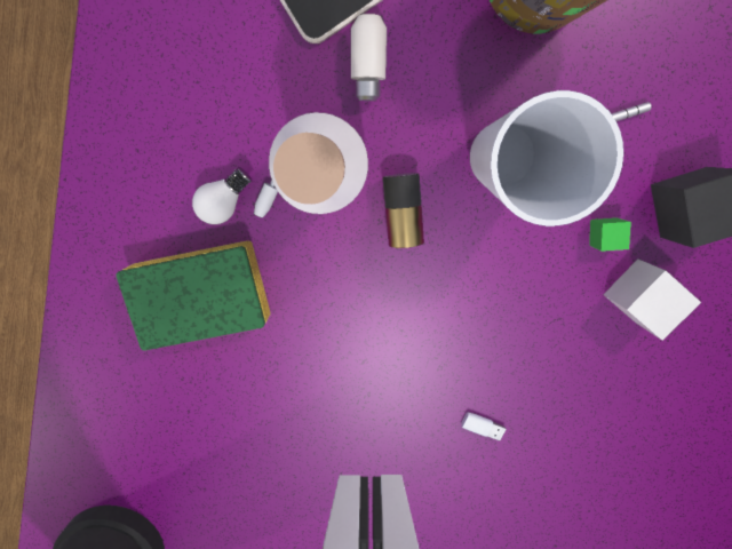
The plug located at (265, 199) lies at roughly 0.363 m from the camera.
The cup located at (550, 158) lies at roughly 0.337 m from the camera.
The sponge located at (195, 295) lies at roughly 0.363 m from the camera.
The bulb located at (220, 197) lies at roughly 0.347 m from the camera.
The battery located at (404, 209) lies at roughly 0.350 m from the camera.
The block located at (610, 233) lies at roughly 0.361 m from the camera.
